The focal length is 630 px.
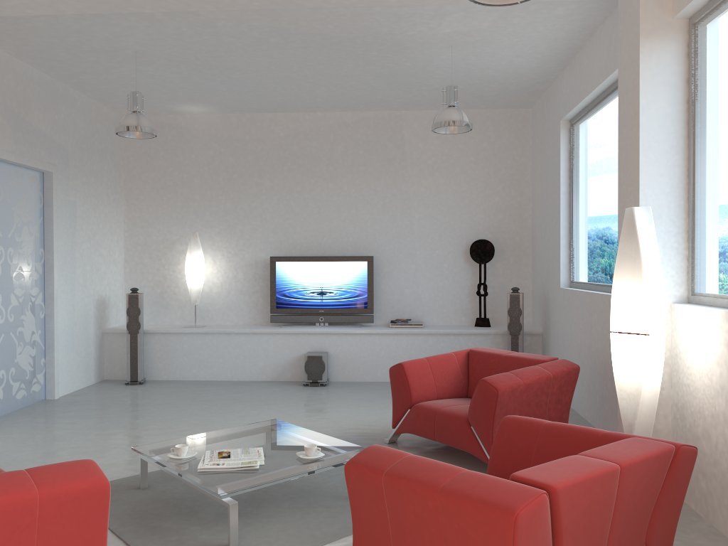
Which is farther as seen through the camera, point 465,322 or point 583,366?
point 465,322

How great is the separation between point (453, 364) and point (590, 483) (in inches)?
121

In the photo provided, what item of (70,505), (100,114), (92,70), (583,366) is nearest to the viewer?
(70,505)

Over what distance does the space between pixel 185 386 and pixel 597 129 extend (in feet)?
17.7

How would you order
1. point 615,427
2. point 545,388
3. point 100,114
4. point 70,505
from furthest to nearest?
point 100,114 > point 615,427 > point 545,388 > point 70,505

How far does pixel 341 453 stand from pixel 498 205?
5.25 metres

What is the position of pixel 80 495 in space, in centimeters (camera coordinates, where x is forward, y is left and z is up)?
(235, 106, -83)

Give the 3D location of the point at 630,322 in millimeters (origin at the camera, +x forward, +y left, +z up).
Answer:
(3604, -1522, -282)

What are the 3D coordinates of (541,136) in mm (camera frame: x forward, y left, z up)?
(7715, -2171, 1675)

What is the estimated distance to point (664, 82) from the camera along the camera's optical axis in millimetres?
4004

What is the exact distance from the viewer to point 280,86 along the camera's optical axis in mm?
7216

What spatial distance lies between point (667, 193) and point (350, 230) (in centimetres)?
491

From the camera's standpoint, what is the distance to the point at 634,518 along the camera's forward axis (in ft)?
7.81

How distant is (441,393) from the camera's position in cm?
504

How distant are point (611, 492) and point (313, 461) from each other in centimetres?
192

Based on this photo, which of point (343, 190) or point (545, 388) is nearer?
point (545, 388)

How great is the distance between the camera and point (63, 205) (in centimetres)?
708

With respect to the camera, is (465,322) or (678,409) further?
(465,322)

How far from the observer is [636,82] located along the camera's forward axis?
4064 millimetres

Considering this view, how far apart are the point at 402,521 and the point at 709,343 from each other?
2195 millimetres

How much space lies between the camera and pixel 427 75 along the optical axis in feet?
22.4

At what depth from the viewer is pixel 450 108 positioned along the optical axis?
5789mm

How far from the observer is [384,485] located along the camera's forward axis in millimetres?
2421
